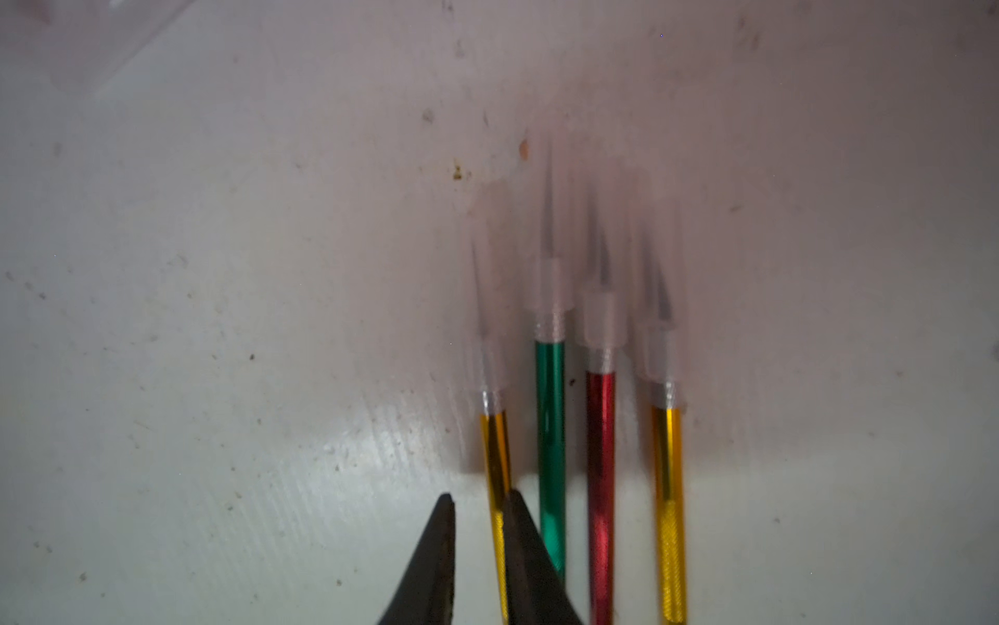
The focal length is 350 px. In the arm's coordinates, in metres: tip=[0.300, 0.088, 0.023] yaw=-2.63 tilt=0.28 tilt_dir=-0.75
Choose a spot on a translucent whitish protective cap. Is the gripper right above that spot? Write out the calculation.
Translucent whitish protective cap: at (484, 350)
Going straight down, the gripper lands at: (488, 485)
Offset right in the image ≈ -0.003 m
Offset up in the image ≈ 0.038 m
Image right, in the arm's axes = (cos(yaw), sin(yaw)) = (cos(-2.63), sin(-2.63)) = (-0.872, -0.490)
Image up, in the arm's axes = (-sin(yaw), cos(yaw)) = (0.490, -0.872)
Move = offset right * image right + offset up * image up = -0.003 * (-0.872, -0.490) + 0.038 * (0.490, -0.872) = (0.021, -0.032) m
New position = tip + move = (0.300, 0.088) + (0.021, -0.032) = (0.321, 0.056) m
Length of the move = sqrt(0.021^2 + (-0.032)^2) = 0.038 m
Lined up (within 0.02 m)? 0.038 >= 0.02, so no
